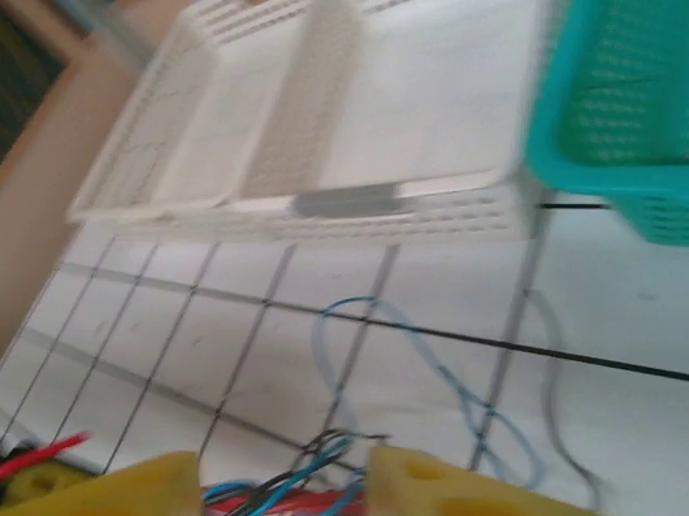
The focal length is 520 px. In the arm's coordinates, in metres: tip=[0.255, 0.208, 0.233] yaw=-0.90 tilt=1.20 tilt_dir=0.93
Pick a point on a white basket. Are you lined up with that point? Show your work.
White basket: at (312, 104)
Where the gripper would land if lowered vertically: below the picture
Offset right in the picture ≈ -0.067 m
Offset up in the picture ≈ 0.388 m
Picture right, in the arm's axes = (cos(yaw), sin(yaw)) = (cos(-0.90), sin(-0.90)) = (0.622, -0.783)
Picture up, in the arm's axes = (-sin(yaw), cos(yaw)) = (0.783, 0.622)
Move = offset right * picture right + offset up * picture up = -0.067 * (0.622, -0.783) + 0.388 * (0.783, 0.622) = (0.262, 0.294) m
Goal = tip + move = (0.255, 0.208) + (0.262, 0.294) = (0.517, 0.502) m
Distance to move = sqrt(0.262^2 + 0.294^2) = 0.394 m
Lined up (within 0.02 m)? 0.394 >= 0.02, so no
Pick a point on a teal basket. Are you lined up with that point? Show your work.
Teal basket: at (609, 130)
Where the gripper would land if lowered vertically: below the picture
Offset right in the picture ≈ 0.108 m
Offset up in the picture ≈ 0.199 m
Picture right, in the arm's axes = (cos(yaw), sin(yaw)) = (cos(-0.90), sin(-0.90)) = (0.622, -0.783)
Picture up, in the arm's axes = (-sin(yaw), cos(yaw)) = (0.783, 0.622)
Move = offset right * picture right + offset up * picture up = 0.108 * (0.622, -0.783) + 0.199 * (0.783, 0.622) = (0.223, 0.039) m
Goal = tip + move = (0.255, 0.208) + (0.223, 0.039) = (0.478, 0.247) m
Distance to move = sqrt(0.223^2 + 0.039^2) = 0.226 m
Lined up (within 0.02 m)? 0.226 >= 0.02, so no
